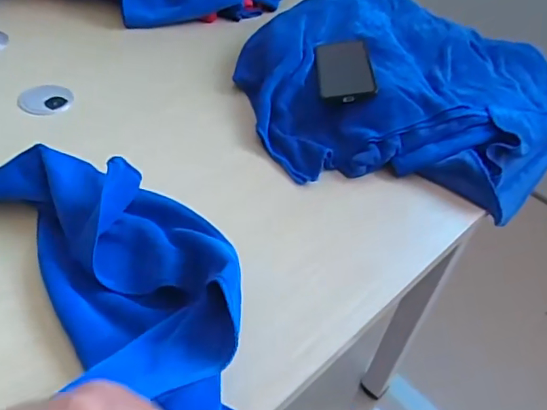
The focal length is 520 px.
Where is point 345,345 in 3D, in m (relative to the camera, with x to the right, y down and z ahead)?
(0.066, 0.129, 0.475)

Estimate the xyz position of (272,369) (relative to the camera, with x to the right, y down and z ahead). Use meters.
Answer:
(-0.001, 0.146, 0.460)

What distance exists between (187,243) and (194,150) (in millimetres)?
252

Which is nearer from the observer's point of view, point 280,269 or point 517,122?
point 280,269

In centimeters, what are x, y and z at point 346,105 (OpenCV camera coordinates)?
(9.9, -13.5, 70.0)

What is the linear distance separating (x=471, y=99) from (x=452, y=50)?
174mm

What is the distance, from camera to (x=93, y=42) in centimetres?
88.5

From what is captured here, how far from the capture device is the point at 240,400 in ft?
1.434

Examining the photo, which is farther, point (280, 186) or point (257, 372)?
point (280, 186)

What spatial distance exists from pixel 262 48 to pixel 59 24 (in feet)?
1.235

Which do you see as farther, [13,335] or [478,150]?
[478,150]

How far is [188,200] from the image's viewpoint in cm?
65.8

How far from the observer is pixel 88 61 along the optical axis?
33.36 inches

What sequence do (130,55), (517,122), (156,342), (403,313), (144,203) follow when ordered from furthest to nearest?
(403,313)
(130,55)
(517,122)
(144,203)
(156,342)

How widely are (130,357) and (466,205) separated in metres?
0.454

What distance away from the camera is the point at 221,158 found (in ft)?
2.314

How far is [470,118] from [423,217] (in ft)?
0.585

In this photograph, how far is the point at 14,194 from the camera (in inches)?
20.83

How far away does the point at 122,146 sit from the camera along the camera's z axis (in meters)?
0.715

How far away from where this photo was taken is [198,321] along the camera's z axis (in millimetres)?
420

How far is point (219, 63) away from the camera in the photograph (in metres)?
0.860

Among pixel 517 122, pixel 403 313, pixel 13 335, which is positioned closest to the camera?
pixel 13 335

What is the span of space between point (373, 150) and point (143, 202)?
294mm
